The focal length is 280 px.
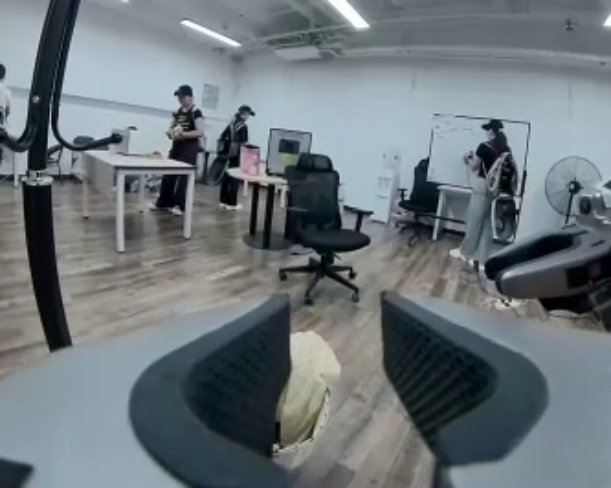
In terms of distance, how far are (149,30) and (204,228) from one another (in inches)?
160.50

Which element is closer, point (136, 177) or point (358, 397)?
point (358, 397)

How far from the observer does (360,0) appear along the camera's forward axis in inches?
121.02

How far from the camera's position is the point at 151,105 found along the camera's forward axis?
4.567 metres

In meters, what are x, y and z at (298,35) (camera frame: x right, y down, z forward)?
(-0.202, -3.468, 3.783)

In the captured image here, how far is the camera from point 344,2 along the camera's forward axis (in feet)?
7.428

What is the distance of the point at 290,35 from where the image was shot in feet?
12.095

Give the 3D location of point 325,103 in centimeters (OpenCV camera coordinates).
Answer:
(33.9, -252.8, 454.6)

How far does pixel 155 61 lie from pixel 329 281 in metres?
5.137

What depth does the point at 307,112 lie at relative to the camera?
4782 mm

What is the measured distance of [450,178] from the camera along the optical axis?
9.895ft

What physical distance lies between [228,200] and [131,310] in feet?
9.135

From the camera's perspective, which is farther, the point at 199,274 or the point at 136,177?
the point at 136,177

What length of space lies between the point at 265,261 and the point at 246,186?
10.467 feet

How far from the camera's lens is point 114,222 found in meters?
2.812

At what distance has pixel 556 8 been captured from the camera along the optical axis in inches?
77.94

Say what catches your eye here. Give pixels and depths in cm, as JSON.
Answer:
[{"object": "yellow garment", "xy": [303, 378], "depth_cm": 81.6}]
